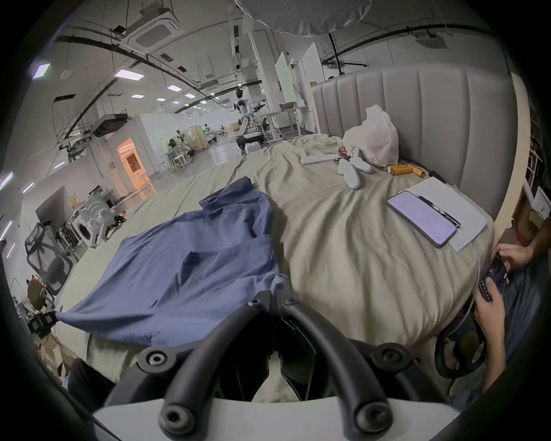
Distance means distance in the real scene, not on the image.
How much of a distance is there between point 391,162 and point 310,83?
0.864 m

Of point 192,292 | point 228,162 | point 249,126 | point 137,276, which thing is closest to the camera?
point 192,292

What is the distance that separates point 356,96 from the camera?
51.5 centimetres

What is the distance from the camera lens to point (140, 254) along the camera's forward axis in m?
0.388

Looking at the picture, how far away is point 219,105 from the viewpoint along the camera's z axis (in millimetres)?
5740

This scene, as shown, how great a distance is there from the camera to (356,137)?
47.2cm

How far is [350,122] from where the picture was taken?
647 mm

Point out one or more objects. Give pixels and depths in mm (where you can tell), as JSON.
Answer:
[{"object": "shirt", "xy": [185, 262], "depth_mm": 286}, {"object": "padded headboard", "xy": [432, 118]}, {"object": "stuffed toy", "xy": [367, 150], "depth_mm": 426}]

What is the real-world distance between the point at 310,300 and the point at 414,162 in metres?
0.557

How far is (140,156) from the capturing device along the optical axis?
195.12 inches

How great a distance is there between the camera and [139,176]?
5.231 metres

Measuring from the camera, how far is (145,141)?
474.7cm

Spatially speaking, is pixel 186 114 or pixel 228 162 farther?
pixel 186 114

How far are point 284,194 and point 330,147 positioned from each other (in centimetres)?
42.5

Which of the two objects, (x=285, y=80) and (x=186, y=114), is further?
(x=186, y=114)

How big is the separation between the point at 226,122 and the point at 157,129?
3119mm

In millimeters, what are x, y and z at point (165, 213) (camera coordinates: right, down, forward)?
(-465, -30, 590)

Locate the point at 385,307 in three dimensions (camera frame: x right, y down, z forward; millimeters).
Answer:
(143, 112, 160)
